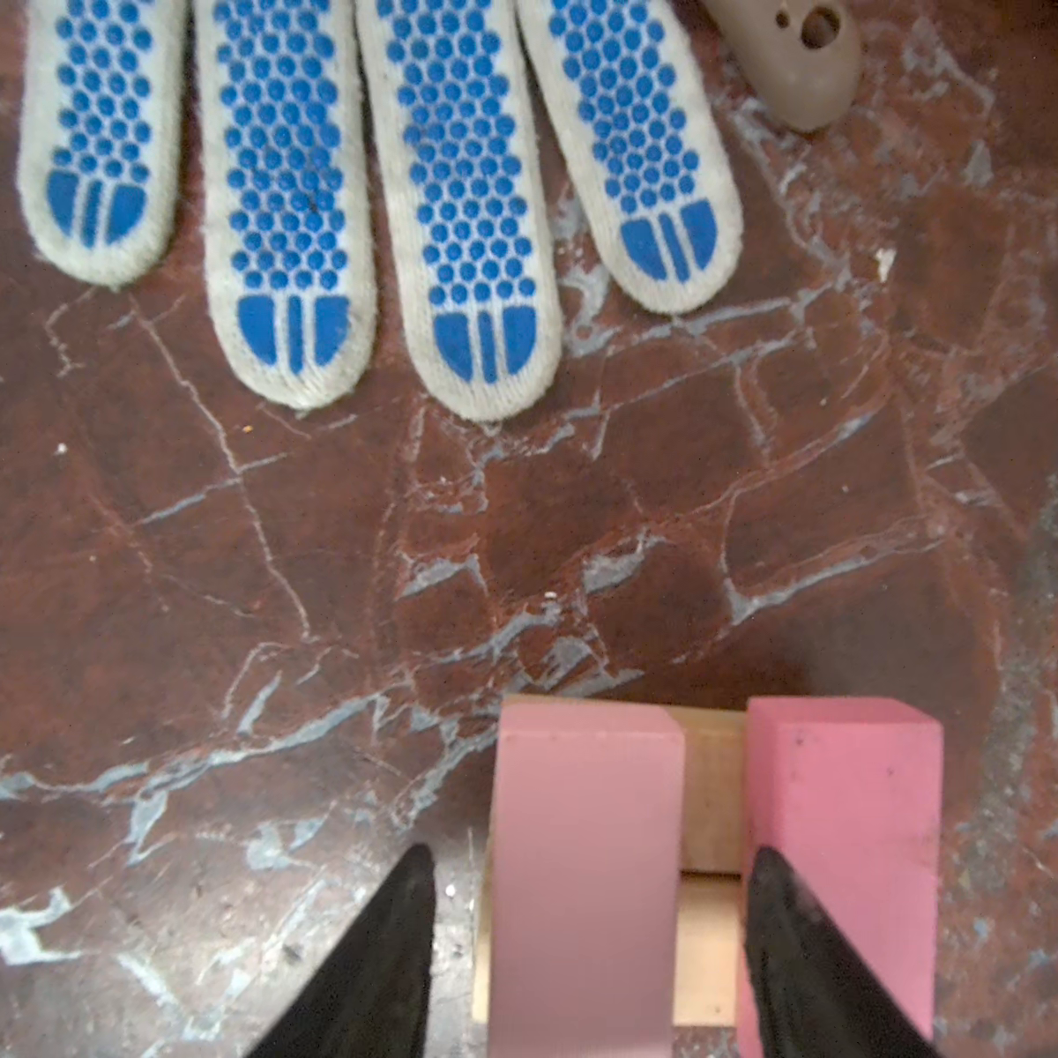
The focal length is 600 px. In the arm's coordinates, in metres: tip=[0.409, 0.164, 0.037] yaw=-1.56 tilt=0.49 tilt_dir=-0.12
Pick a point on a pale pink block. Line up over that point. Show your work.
Pale pink block: at (586, 826)
Where the gripper would land: (578, 875)
Error right in the image ≈ 0.001 m
Error up in the image ≈ 0.007 m
Image right, in the arm's axes = (cos(yaw), sin(yaw)) = (cos(-1.56), sin(-1.56)) = (0.011, -1.000)
Image up, in the arm's axes = (-sin(yaw), cos(yaw)) = (1.000, 0.011)
Move = error right · image right + error up · image up = 0.001 · (0.011, -1.000) + 0.007 · (1.000, 0.011) = (0.007, -0.001) m
Target = tip + move = (0.409, 0.164) + (0.007, -0.001) = (0.416, 0.163) m
Length of the move = √(0.007² + (-0.001)²) = 0.007 m
Lined up before the move (within 0.02 m)? 0.007 < 0.02, so yes
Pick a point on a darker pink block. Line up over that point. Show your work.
Darker pink block: at (842, 786)
Where the gripper would land: (578, 875)
Error right in the image ≈ 0.042 m
Error up in the image ≈ 0.012 m
Image right, in the arm's axes = (cos(yaw), sin(yaw)) = (cos(-1.56), sin(-1.56)) = (0.011, -1.000)
Image up, in the arm's axes = (-sin(yaw), cos(yaw)) = (1.000, 0.011)
Move = error right · image right + error up · image up = 0.042 · (0.011, -1.000) + 0.012 · (1.000, 0.011) = (0.012, -0.042) m
Target = tip + move = (0.409, 0.164) + (0.012, -0.042) = (0.421, 0.122) m
Length of the move = √(0.012² + (-0.042)²) = 0.044 m
Lined up before the move (within 0.02 m)? 0.044 ≥ 0.02, so no
